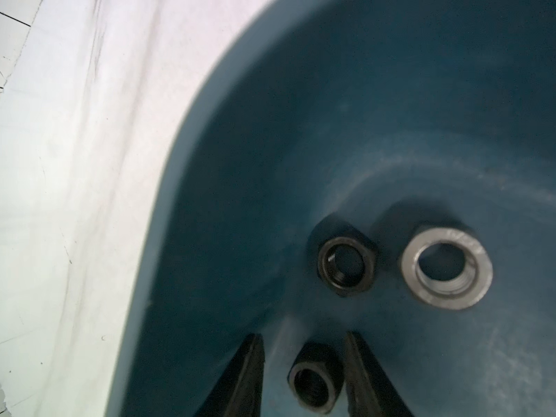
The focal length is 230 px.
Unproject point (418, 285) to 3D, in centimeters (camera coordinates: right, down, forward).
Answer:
(4.6, 2.3, 7.2)

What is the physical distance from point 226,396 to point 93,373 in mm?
206

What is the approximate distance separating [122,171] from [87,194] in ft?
0.148

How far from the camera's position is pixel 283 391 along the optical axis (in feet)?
0.359

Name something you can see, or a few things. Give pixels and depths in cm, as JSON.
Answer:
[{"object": "silver nut", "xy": [447, 267], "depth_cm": 7.3}, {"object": "black nut", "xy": [317, 382], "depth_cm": 9.4}]

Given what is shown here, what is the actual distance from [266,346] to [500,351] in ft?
0.284

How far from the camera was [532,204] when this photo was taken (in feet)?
0.202

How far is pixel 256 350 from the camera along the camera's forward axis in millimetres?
87

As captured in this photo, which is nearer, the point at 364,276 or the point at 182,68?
the point at 364,276

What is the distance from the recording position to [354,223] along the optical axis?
0.283ft

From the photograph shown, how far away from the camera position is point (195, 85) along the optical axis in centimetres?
12.3

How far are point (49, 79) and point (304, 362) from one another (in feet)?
0.834

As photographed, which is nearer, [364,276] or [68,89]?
[364,276]

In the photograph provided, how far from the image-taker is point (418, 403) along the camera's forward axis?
8.2 cm

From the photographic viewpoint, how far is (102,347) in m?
0.191

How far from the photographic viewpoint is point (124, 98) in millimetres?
151

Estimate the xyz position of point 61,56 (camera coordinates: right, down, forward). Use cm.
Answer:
(-15.3, -10.1, 18.1)
